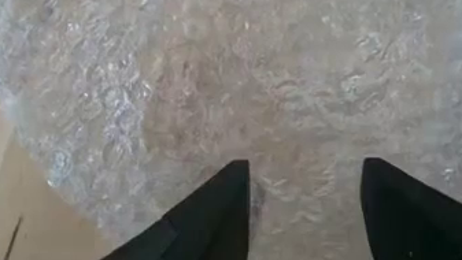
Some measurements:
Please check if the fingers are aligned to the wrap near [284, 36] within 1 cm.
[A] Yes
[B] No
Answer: [B] No
